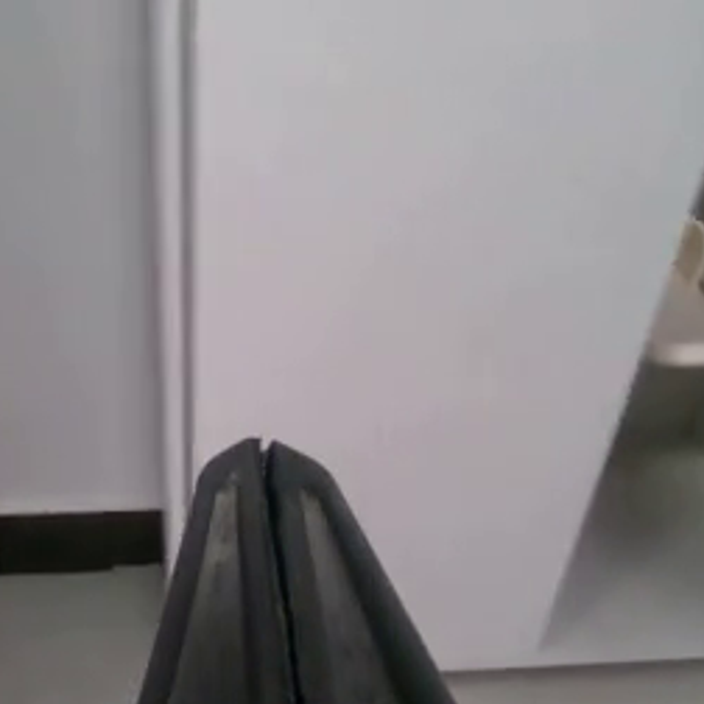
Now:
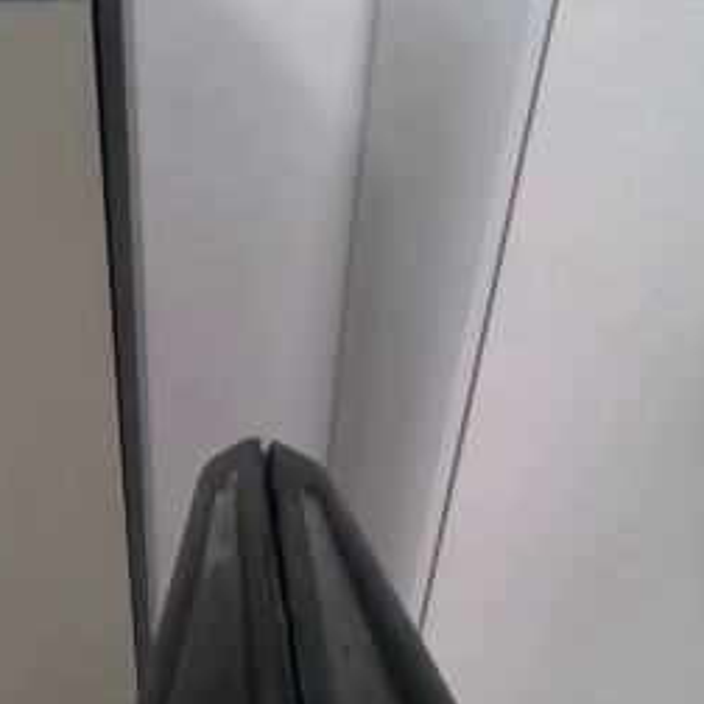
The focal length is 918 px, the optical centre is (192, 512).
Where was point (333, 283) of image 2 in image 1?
[128, 44]
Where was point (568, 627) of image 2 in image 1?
[375, 406]
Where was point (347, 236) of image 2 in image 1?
out of view
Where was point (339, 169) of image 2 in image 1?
out of view
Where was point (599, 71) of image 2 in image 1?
out of view
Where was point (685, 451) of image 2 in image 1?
[486, 130]
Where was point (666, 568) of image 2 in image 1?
[487, 318]
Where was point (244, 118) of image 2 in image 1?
out of view
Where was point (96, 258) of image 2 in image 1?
out of view
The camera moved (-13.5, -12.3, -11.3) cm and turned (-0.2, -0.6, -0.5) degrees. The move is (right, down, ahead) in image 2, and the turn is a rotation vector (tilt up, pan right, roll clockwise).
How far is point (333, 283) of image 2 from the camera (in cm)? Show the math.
Same point in image 1: (128, 44)
Lens distortion: small
Corrected for the turn = (128, 44) rotated by (0.2, 0.6, 0.5) degrees = (142, 40)
Disparity in y = 40 − 283 = -243 px
Pixels from centre = 40 − 512 = -472 px
Depth = (focal length × move down − pixels from centre × move ahead) / disparity = (918 × (-12.3) − (-472) × (-11.3)) / (-243) = (-11291.4 − 5333.6) / (-243) = -16625 / (-243) = 68.4 cm
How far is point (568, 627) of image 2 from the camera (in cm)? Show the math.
Same point in image 1: (375, 406)
Lens distortion: small
Corrected for the turn = (375, 406) rotated by (0.2, 0.6, 0.5) degrees = (386, 404)
Disparity in y = 404 − 627 = -223 px
Pixels from centre = 404 − 512 = -108 px
Depth = (focal length × move down − pixels from centre × move ahead) / disparity = (918 × (-12.3) − (-108) × (-11.3)) / (-223) = (-11291.4 − 1220.4) / (-223) = -12511.8 / (-223) = 56.1 cm
